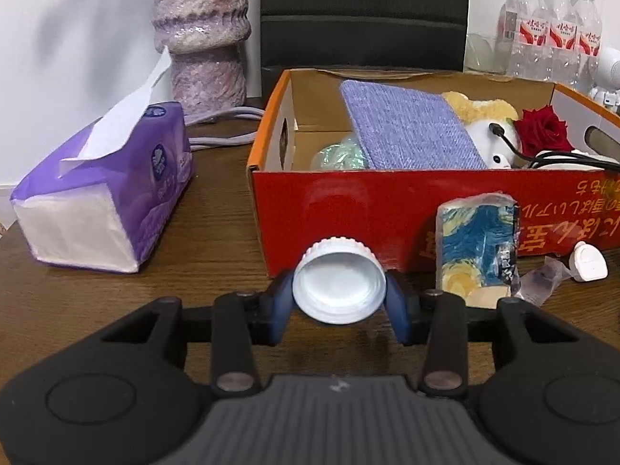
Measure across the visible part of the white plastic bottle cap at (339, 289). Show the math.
Real size: about 3.5 cm
Endpoints: (339, 237), (339, 324)
Size in the image = 324 - 237 = 87 px
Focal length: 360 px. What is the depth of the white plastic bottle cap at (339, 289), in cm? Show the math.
Distance from the camera = focal length * real size / size in the image = 360 * 3.5 / 87 = 14.5 cm
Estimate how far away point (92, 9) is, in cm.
44.5
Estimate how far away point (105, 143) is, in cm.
17.5
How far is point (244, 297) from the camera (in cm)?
10.0
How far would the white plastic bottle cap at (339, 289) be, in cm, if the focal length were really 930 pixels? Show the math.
Distance from the camera = focal length * real size / size in the image = 930 * 3.5 / 87 = 37.4 cm
